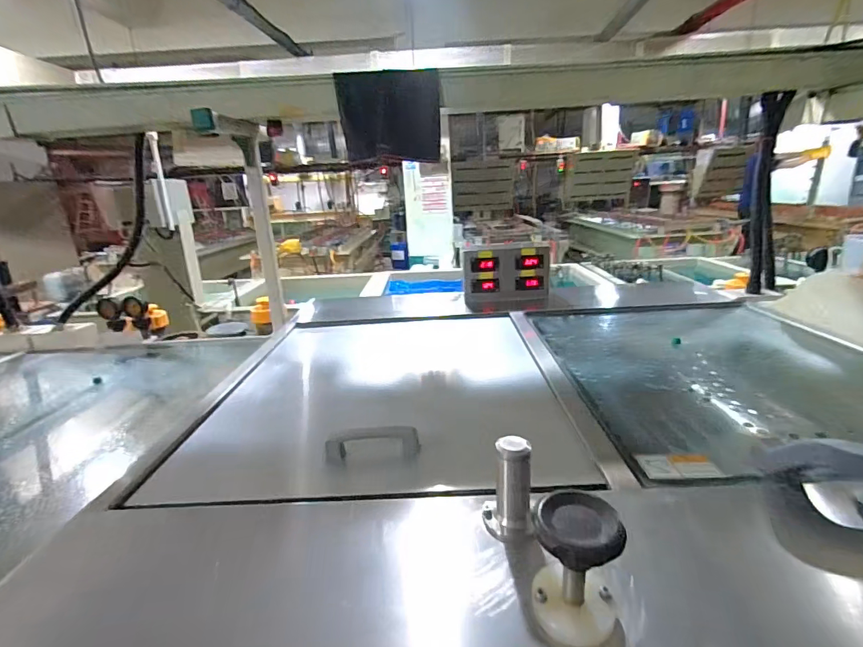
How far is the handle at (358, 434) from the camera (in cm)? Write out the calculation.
Endpoints: (325, 449), (420, 441)
Actual size ≈ 14.7 cm
Size in the image = √((420 - 325)² + (449 - 441)²) = 95 px
Focal length ≈ 420 px
Distance from the camera = focal length · actual size / size in the image = 420 · 14.7 / 95 = 65.0 cm
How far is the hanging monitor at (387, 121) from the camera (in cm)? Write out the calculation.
Endpoints: (338, 113), (440, 113)
Actual size ≈ 28.4 cm
Size in the image = 440 - 338 = 102 px
Distance from the camera = focal length · actual size / size in the image = 420 · 28.4 / 102 = 116.9 cm
